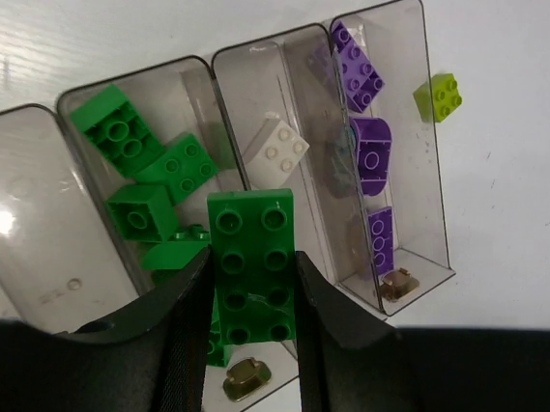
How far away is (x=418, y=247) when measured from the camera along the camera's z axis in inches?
14.31

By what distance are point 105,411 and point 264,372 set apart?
0.250 meters

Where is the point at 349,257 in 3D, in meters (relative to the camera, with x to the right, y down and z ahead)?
(0.063, 0.043, 0.320)

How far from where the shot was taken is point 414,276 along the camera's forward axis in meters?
0.338

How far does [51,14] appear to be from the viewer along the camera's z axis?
0.209 m

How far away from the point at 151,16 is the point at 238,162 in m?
0.108

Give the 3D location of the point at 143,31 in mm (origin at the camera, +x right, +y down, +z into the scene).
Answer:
(-81, -108, 233)

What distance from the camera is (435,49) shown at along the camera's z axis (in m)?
0.342

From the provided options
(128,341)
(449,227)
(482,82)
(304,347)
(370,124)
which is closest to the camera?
(128,341)

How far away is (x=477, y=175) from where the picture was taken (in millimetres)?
411

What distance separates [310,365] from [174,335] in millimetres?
32

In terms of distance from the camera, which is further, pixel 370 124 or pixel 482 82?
pixel 482 82

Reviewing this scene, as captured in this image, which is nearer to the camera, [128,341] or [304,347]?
[128,341]

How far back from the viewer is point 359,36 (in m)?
0.301

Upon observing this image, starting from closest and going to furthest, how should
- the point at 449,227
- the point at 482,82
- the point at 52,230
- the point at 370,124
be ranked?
the point at 52,230, the point at 370,124, the point at 482,82, the point at 449,227

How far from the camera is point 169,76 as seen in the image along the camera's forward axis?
0.245 meters

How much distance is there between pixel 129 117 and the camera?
214mm

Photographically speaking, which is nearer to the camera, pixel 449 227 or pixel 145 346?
pixel 145 346

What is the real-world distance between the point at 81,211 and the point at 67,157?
35 mm

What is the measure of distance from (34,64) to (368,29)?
237mm

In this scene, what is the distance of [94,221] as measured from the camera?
245 millimetres

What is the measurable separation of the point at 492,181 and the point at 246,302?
15.27 inches

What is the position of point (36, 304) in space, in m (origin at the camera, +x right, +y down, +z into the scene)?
(-0.155, 0.064, 0.241)
